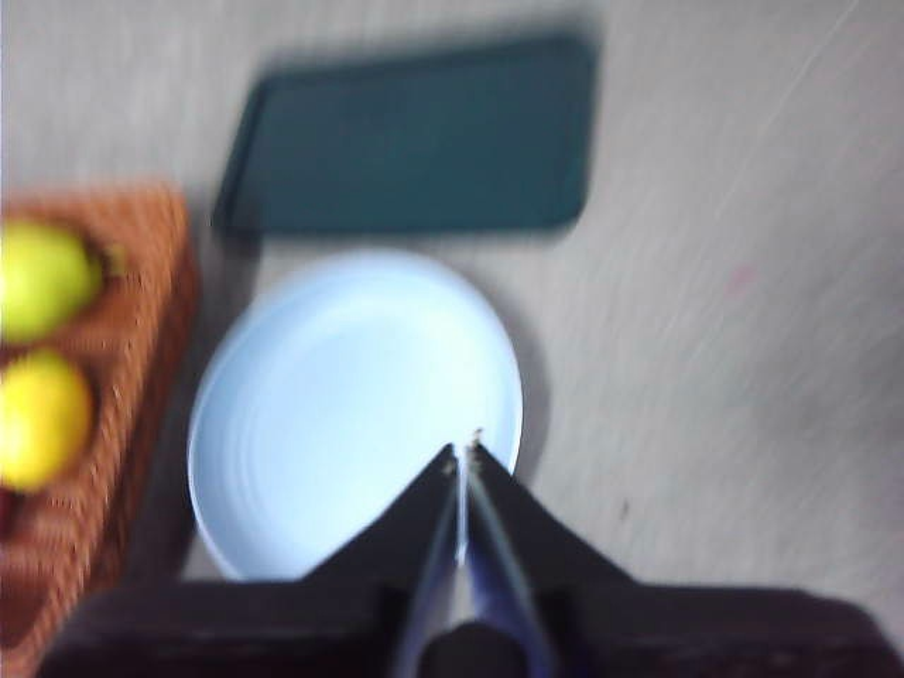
Ignoring left-right and up-down, how far ahead of the fingers along the approach axis is the plate at pixel (348,410)? Give it in millimeters.
approximately 229 millimetres
Ignoring left-right and up-down, how far ahead of the fingers along the approach axis is the lemon at pixel (44,418)? Give it in millimeters.
approximately 241 millimetres
What side-to-side motion aligns the claw with the plate at pixel (348,410)? Give it in millimeters.
68 millimetres left
Exercise: find the lateral displacement from the fingertips to the lemon at pixel (44,418). Give it in millimeters.
255 millimetres left
